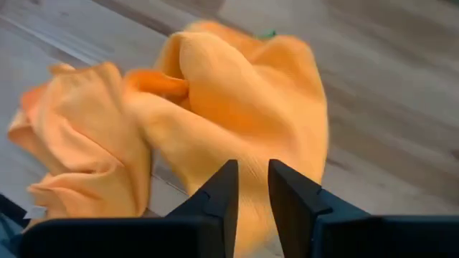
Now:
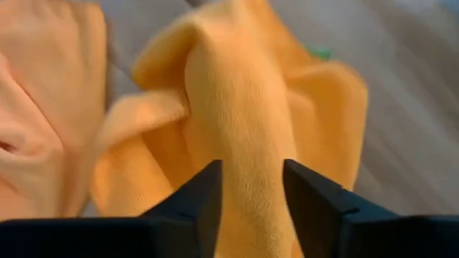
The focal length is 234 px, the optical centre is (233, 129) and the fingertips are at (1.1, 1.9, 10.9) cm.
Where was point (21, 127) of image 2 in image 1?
[93, 158]
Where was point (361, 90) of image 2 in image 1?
[305, 48]
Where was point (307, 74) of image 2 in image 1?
[262, 52]
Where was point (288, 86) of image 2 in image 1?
[253, 64]
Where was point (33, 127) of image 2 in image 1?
[100, 156]
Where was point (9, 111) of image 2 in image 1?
[81, 151]
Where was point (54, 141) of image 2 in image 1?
[115, 161]
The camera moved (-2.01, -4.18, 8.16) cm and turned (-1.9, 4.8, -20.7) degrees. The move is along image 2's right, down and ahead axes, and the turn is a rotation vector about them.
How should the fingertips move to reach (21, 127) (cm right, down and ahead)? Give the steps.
Same point in image 1: (93, 158)
Lens distortion: small
Corrected for the turn = (93, 158) rotated by (1.9, -4.8, 20.7) degrees = (65, 94)
Disparity in x = 65 - 21 = 44 px
Pixels from centre = 65 - 233 = -168 px
Depth = (focal length × move right - pixels from centre × move ahead) / disparity = (234 × (-2.01) - (-168) × 8.16) / 44 = (-470.34 - (-1370.88)) / 44 = 900.54 / 44 = 20.5 cm
Right of the camera ≈ -18.9 cm
Down from the camera ≈ -0.2 cm
Offset = (right, down, depth) - fingertips = (-18.9, -0.2, 20.5) - (1.1, 1.9, 10.9) = (-20.0, -2.1, 9.6) cm
Would the fingertips close on that exact spot? no
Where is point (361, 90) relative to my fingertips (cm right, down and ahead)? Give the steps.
Same point in image 1: (305, 48)
Lens distortion: small
Corrected for the turn = (305, 48) rotated by (1.9, -4.8, 20.7) degrees = (310, 69)
Disparity in x = 310 - 361 = -51 px
Pixels from centre = 310 - 233 = 77 px
Depth = (focal length × move right - pixels from centre × move ahead) / disparity = (234 × (-2.01) - 77 × 8.16) / (-51) = (-470.34 - 628.32) / (-51) = -1098.66 / (-51) = 21.5 cm
Right of the camera ≈ 11.9 cm
Down from the camera ≈ -3.7 cm
Offset = (right, down, depth) - fingertips = (11.9, -3.7, 21.5) - (1.1, 1.9, 10.9) = (10.8, -5.6, 10.6) cm
Would the fingertips close on that exact spot? no
